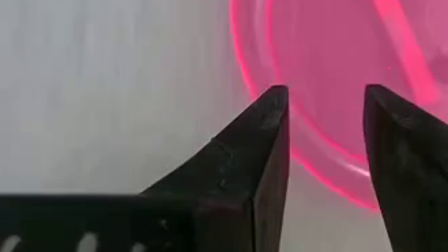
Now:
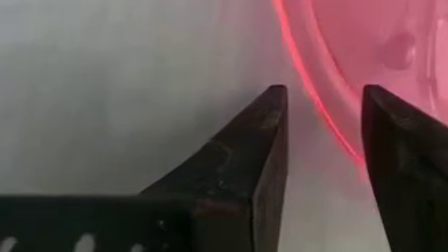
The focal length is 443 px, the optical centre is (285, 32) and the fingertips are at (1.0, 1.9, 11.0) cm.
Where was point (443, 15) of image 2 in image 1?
[391, 62]
